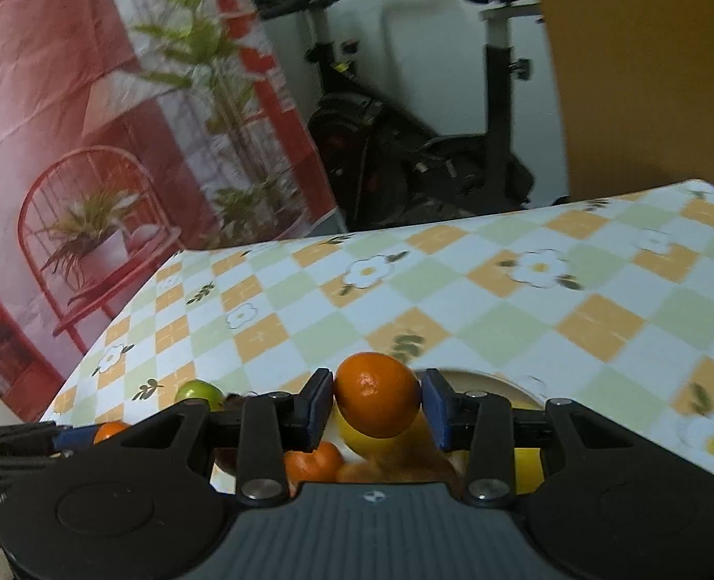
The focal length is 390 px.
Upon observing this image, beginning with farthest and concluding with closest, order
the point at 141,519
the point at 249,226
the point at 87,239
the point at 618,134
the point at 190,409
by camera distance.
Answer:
the point at 249,226 > the point at 87,239 > the point at 618,134 > the point at 190,409 > the point at 141,519

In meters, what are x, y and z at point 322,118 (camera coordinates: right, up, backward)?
(-0.119, 0.569, -1.197)

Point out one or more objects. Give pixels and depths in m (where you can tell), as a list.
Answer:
- small orange [378,395]: 0.129 m
- bowl [502,385]
- red printed backdrop [66,149]: 0.713 m

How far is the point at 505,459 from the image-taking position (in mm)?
65

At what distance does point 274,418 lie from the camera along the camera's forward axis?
85 millimetres

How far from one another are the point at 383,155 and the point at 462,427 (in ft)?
3.755

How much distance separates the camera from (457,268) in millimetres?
370

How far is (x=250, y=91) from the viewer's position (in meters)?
1.005

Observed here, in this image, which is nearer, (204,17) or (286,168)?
(204,17)

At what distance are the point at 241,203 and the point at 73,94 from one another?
1.965ft

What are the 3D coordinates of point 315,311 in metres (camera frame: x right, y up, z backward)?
(-0.042, -0.022, -0.398)

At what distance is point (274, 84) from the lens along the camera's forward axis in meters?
1.044

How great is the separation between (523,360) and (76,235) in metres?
1.008

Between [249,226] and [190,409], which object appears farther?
[249,226]

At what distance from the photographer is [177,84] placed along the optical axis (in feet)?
2.829

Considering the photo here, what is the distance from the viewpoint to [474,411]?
9.9cm

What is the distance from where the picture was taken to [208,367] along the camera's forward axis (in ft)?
1.270

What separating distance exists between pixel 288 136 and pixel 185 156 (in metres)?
0.335
